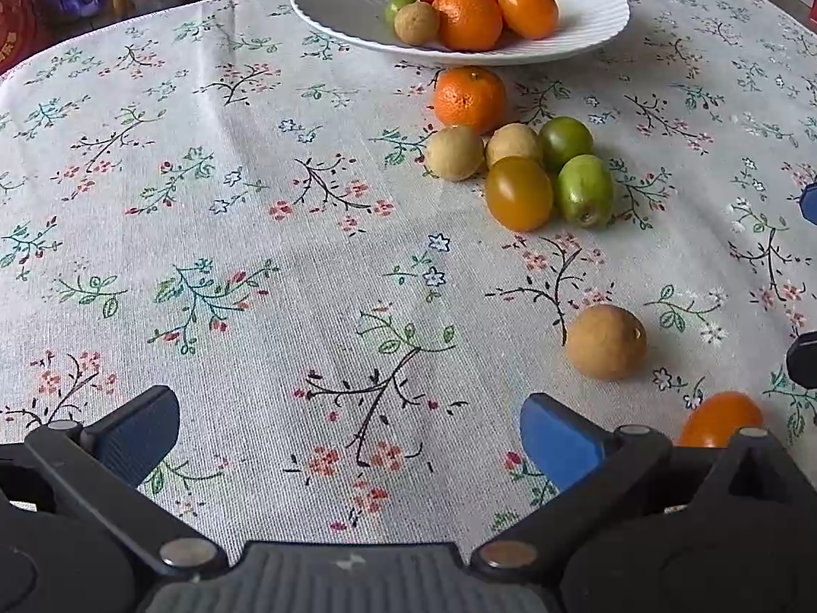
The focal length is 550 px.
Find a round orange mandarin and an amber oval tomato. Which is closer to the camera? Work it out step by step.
Round orange mandarin: at (465, 17), depth: about 27.6 cm
Amber oval tomato: at (520, 194), depth: about 20.9 cm
Depths: 20.9 < 27.6
Closer to the camera: amber oval tomato
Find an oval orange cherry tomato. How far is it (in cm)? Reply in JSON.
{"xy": [528, 10], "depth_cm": 27.5}
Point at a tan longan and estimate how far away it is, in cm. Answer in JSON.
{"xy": [417, 21], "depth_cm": 27.2}
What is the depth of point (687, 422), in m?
0.146
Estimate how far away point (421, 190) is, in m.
0.241
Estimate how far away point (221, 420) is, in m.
0.176
